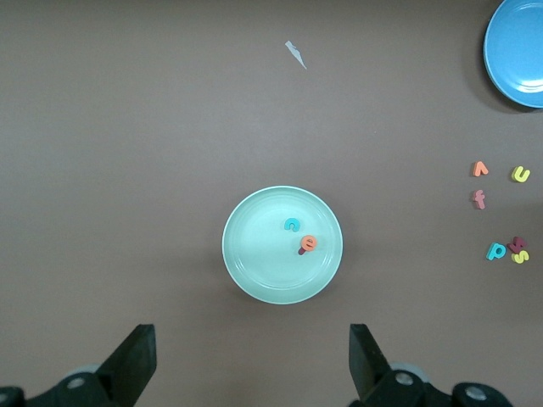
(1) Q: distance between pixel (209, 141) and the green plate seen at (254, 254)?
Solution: Roughly 20.5 centimeters in a straight line.
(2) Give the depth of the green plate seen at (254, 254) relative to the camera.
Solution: I'd estimate 55.7 centimeters.
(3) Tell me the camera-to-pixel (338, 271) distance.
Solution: 56.9 centimeters, roughly.
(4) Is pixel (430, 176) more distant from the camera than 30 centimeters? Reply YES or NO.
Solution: YES
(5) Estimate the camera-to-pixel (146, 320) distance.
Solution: Maybe 57.0 centimeters.
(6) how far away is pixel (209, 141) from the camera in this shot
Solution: Close to 54.8 centimeters.
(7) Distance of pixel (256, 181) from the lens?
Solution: I'd estimate 55.5 centimeters.
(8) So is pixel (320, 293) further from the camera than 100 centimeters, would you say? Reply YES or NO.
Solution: NO
